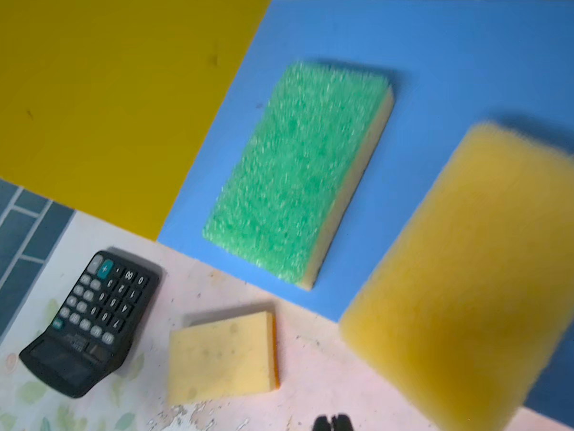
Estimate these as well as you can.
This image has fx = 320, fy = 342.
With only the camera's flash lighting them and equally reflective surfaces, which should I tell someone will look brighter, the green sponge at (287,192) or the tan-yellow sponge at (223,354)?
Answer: the green sponge
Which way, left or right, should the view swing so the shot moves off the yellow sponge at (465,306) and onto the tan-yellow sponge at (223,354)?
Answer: left
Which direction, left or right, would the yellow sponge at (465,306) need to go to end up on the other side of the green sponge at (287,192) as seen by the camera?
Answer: left
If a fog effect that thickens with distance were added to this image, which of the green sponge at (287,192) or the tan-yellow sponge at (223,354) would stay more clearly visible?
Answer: the green sponge
